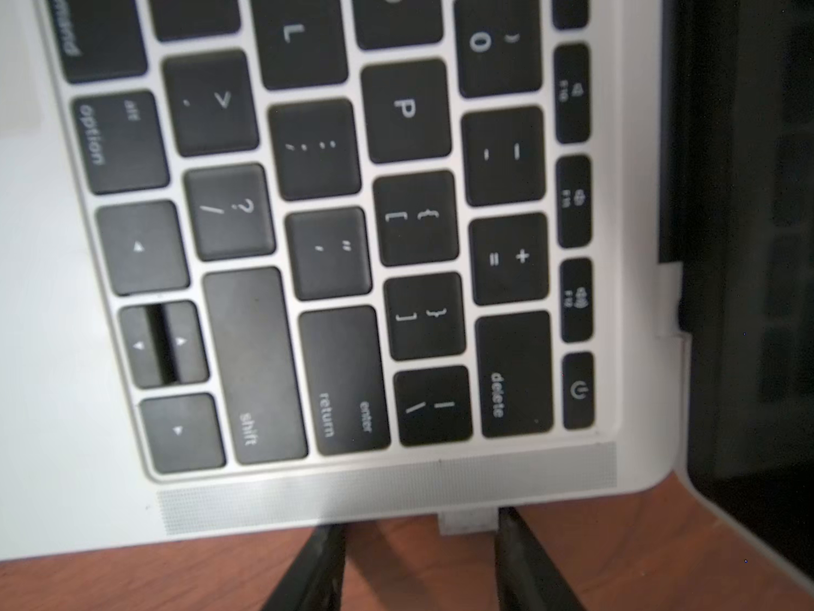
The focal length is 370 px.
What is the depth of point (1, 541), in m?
0.088
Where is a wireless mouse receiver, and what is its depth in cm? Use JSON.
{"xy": [468, 521], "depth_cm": 8.9}
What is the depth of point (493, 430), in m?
0.083
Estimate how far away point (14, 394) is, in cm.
8.2
